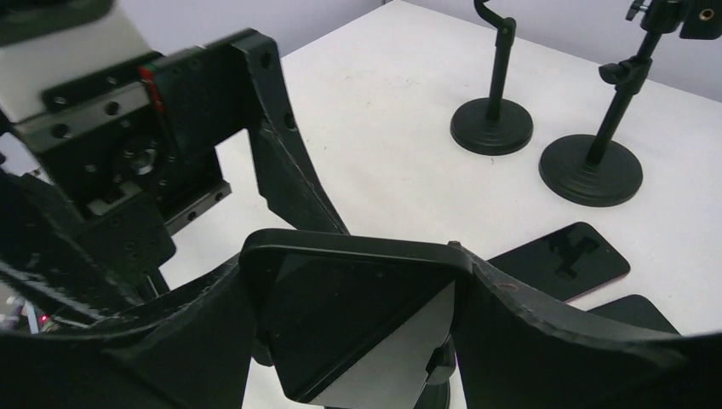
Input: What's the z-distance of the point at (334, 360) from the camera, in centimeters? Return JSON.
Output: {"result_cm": 13.1}
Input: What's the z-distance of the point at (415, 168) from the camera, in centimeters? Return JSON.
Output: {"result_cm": 49.9}
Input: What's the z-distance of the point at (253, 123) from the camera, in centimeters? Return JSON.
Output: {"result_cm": 19.7}
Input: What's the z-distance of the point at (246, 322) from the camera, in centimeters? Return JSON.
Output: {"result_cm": 11.7}
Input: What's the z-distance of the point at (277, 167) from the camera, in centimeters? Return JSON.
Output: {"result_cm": 20.2}
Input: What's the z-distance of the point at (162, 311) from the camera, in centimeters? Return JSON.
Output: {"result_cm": 8.1}
